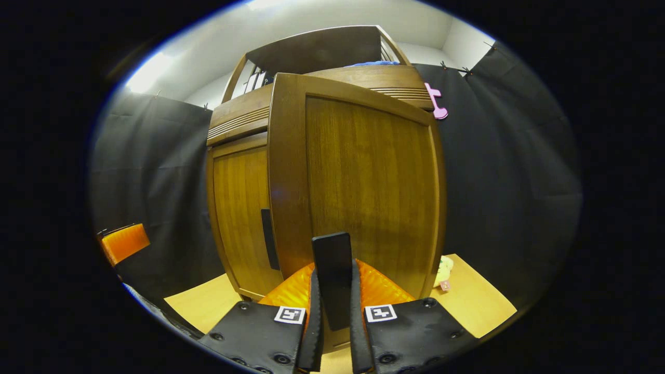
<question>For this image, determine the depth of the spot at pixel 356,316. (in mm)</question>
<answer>62 millimeters</answer>
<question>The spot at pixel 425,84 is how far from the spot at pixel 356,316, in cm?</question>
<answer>40.2 centimeters</answer>
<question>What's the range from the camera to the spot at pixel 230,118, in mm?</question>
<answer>334 millimeters</answer>
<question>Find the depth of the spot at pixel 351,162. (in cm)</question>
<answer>17.4 centimeters</answer>
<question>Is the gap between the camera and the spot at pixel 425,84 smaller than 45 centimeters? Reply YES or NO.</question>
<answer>YES</answer>
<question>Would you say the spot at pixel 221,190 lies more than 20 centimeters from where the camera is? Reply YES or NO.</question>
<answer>YES</answer>
